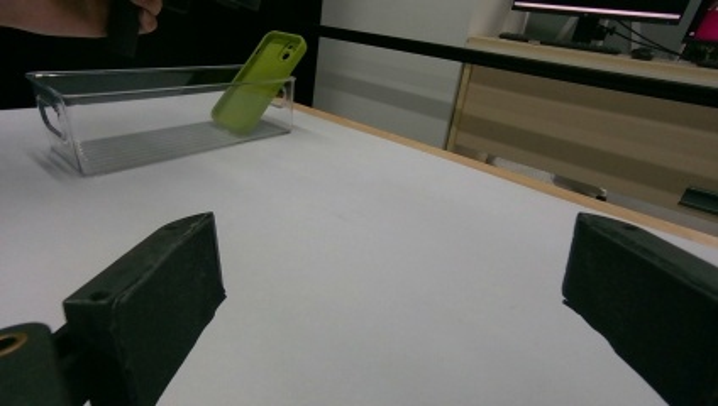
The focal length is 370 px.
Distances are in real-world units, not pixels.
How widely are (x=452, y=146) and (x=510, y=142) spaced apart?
240 millimetres

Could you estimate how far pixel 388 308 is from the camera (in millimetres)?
228

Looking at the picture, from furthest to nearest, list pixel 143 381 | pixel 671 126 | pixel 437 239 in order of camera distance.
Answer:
pixel 671 126 → pixel 437 239 → pixel 143 381

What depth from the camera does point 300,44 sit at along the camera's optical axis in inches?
18.71

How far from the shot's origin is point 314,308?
8.71 inches

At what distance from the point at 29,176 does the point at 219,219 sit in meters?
0.18

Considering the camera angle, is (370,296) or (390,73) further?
(390,73)

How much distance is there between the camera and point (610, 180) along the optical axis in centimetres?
130.0

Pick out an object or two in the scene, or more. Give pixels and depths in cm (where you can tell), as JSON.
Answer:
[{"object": "bin", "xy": [153, 127], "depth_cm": 36.1}, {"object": "case", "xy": [258, 80]}]

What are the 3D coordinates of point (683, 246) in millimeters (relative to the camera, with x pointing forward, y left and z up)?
(338, -300, -40)

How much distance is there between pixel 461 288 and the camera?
0.25 meters

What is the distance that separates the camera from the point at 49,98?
1.031 feet

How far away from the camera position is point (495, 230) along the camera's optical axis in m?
0.33

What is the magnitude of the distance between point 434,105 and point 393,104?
20.2cm

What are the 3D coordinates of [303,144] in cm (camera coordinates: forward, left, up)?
(47.3, 7.0, 7.4)

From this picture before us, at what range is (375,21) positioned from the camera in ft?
5.15

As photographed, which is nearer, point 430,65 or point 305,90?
point 430,65

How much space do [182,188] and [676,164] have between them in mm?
1450
